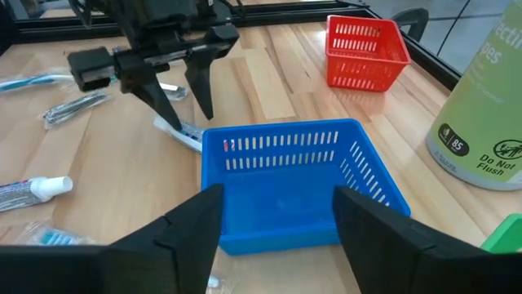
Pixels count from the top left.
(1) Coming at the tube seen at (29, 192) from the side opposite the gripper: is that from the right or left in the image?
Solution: Left.
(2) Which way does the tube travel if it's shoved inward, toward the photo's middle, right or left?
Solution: Right.
